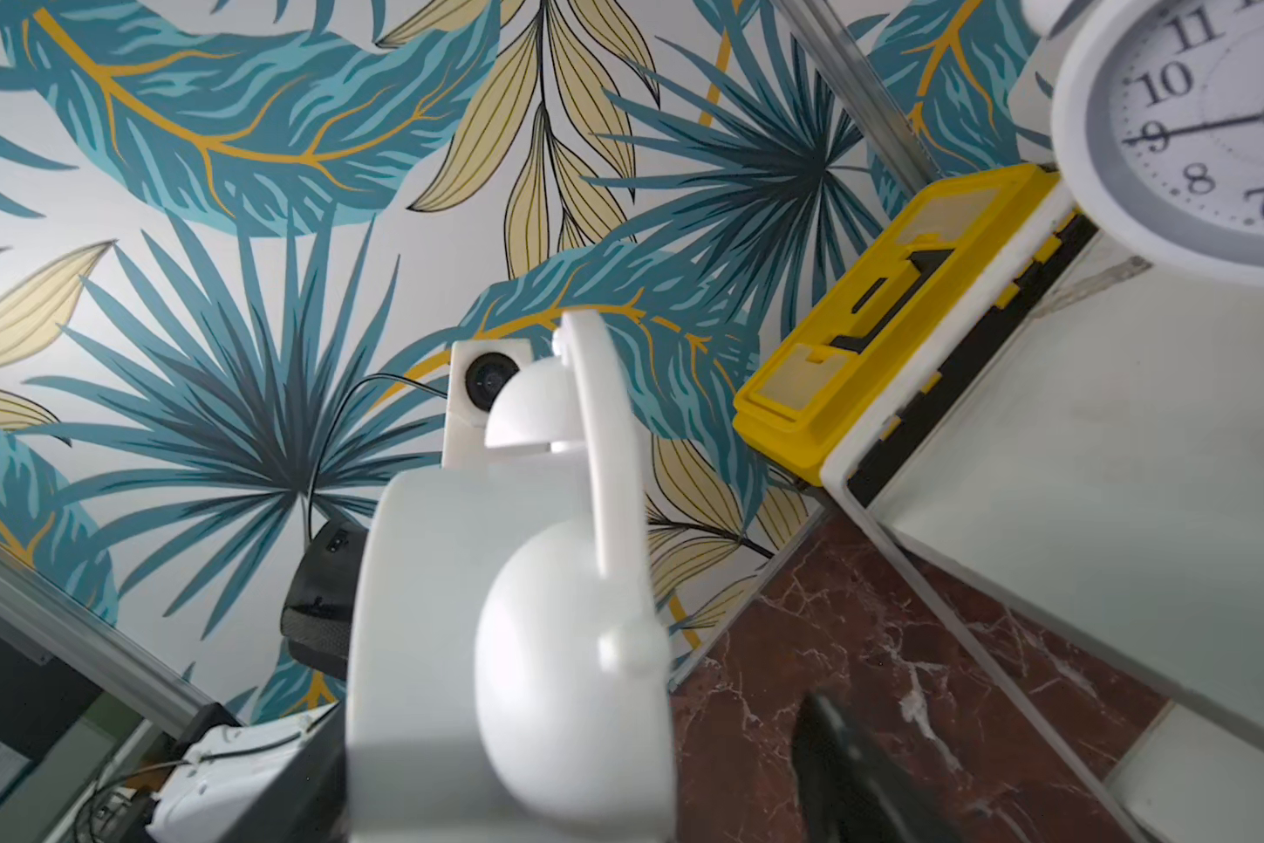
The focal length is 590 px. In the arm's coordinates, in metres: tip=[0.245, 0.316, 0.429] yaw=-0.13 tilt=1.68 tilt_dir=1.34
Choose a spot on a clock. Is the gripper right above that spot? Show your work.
Clock: pixel (1247, 74)
Spot straight below the gripper: (588, 721)
Gap right in the picture: about 0.169 m
Gap up in the picture: about 0.064 m
Picture right, in the arm's axes = (cos(yaw), sin(yaw)) = (cos(-0.13), sin(-0.13)) = (0.992, -0.130)
Picture up, in the arm's axes = (-sin(yaw), cos(yaw)) = (0.130, 0.992)
Move = gap right * picture right + gap up * picture up = 0.169 * (0.992, -0.130) + 0.064 * (0.130, 0.992) = (0.176, 0.042) m
Goal = tip + move = (0.245, 0.316) + (0.176, 0.042) = (0.421, 0.358) m
Distance to move = sqrt(0.176^2 + 0.042^2) = 0.181 m
Lined up (within 0.02 m)? 0.181 >= 0.02, so no
